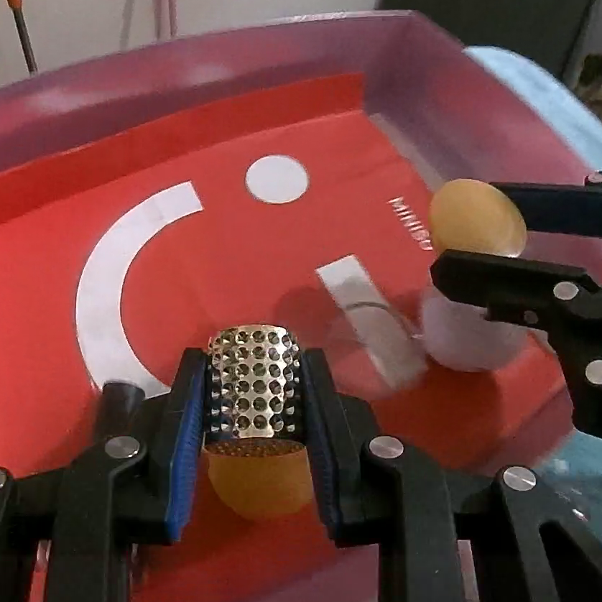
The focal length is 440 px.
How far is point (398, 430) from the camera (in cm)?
16.0
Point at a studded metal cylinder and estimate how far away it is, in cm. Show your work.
Position in the image: (256, 386)
Edges: (210, 383), (300, 383)
Size in pixels = 300 - 210 = 90 px
Actual size ≈ 2.3 cm
Depth = focal length * actual size / size in pixels = 440 * 2.3 / 90 = 11.2 cm
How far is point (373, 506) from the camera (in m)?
0.07
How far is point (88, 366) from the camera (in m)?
0.17
